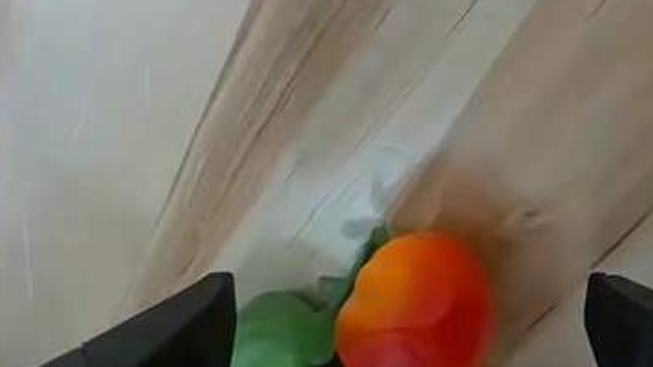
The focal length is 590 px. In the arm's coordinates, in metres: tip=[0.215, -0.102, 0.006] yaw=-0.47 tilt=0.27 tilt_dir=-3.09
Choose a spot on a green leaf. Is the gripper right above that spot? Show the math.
Green leaf: at (302, 331)
Spot straight below the gripper: (414, 297)
Error right in the picture: about -0.024 m
Error up in the picture: about -0.018 m
Picture right, in the arm's axes = (cos(yaw), sin(yaw)) = (cos(-0.47), sin(-0.47)) = (0.892, -0.453)
Picture up, in the arm's axes = (-sin(yaw), cos(yaw)) = (0.453, 0.892)
Move = error right * picture right + error up * picture up = -0.024 * (0.892, -0.453) + (-0.018) * (0.453, 0.892) = (-0.030, -0.005) m
New position = tip + move = (0.215, -0.102) + (-0.030, -0.005) = (0.185, -0.107) m
Distance to move = sqrt((-0.030)^2 + (-0.005)^2) = 0.030 m
Lined up (within 0.02 m)? 0.030 >= 0.02, so no
